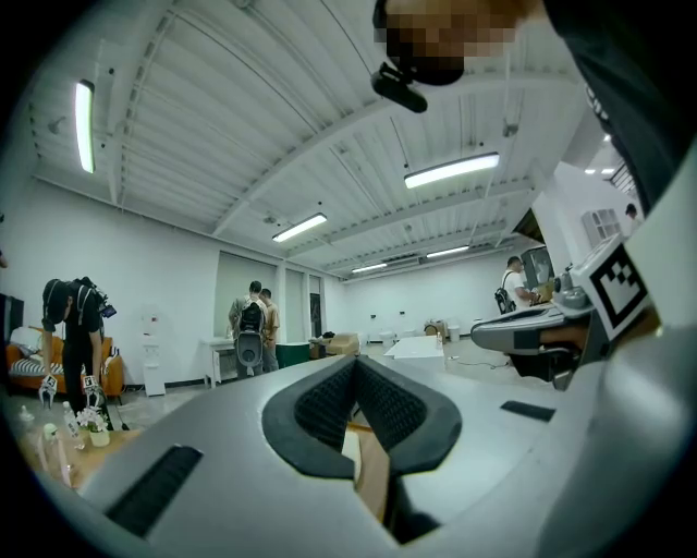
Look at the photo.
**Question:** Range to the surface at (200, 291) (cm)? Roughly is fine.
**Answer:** 227cm.

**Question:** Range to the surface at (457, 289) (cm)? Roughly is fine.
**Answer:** 454cm.

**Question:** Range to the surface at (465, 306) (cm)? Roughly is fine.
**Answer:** 439cm.

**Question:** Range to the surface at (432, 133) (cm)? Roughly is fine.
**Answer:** 133cm.

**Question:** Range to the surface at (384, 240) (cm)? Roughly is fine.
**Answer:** 391cm.

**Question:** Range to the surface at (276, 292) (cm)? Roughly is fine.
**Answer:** 385cm.

